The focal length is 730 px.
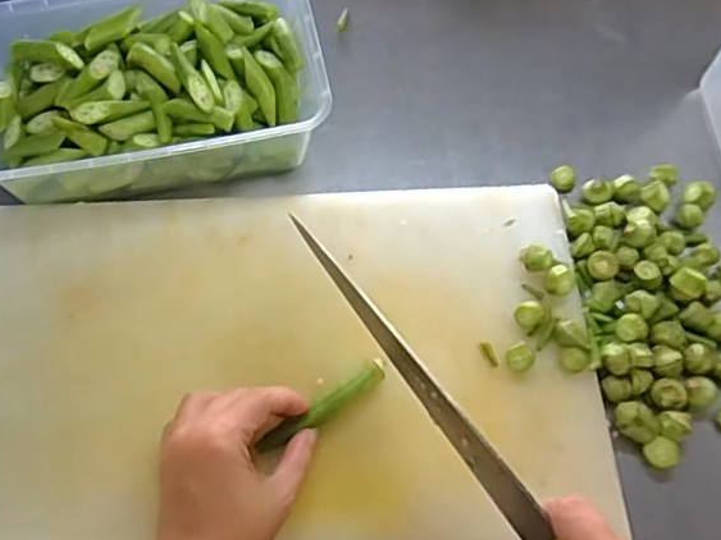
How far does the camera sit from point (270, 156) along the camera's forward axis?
53.7cm

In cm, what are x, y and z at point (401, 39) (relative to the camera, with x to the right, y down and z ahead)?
(3.4, -20.0, 63.2)

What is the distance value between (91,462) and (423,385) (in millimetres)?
218

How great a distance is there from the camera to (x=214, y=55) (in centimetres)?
51.9

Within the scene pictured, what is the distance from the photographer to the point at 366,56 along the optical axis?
618 mm

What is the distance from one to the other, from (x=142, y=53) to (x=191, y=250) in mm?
149

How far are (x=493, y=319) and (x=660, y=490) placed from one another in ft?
0.472

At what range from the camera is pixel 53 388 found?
46.8 centimetres

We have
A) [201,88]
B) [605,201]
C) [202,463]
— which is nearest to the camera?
[202,463]

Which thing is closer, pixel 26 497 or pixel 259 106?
pixel 26 497

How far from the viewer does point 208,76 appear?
51.1 centimetres

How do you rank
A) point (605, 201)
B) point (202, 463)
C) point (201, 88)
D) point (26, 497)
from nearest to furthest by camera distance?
point (202, 463) < point (26, 497) < point (201, 88) < point (605, 201)

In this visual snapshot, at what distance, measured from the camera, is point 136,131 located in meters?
0.497

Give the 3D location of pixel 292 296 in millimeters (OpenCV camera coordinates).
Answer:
(-48, 18, 506)

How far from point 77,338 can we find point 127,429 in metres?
0.073

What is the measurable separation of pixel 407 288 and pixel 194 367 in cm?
15.5

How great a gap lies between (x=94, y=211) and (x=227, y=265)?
11.0 cm

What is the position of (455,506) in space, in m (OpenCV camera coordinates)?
(0.055, 0.142, 0.455)

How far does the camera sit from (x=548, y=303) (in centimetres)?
51.4

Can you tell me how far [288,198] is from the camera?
0.537m

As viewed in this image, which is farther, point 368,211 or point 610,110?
point 610,110

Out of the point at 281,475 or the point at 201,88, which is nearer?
the point at 281,475

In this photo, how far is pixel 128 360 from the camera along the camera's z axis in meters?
0.478
